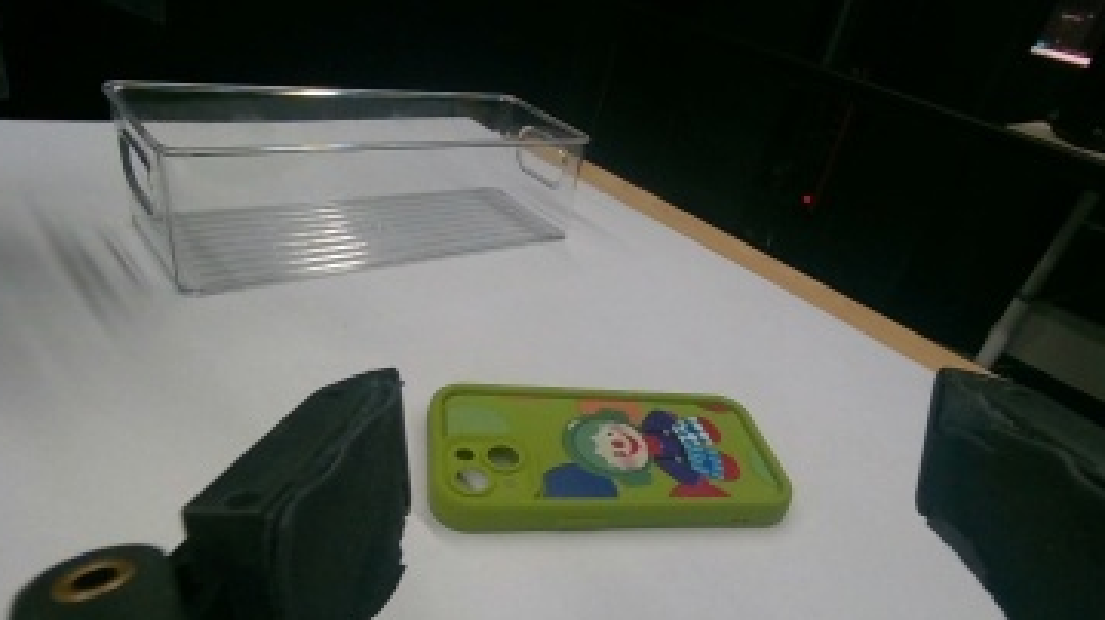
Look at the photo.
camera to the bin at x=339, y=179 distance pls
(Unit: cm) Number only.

35.0

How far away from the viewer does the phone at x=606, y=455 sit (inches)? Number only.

10.9

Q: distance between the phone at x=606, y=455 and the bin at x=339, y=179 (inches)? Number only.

8.2

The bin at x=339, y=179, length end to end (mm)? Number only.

234

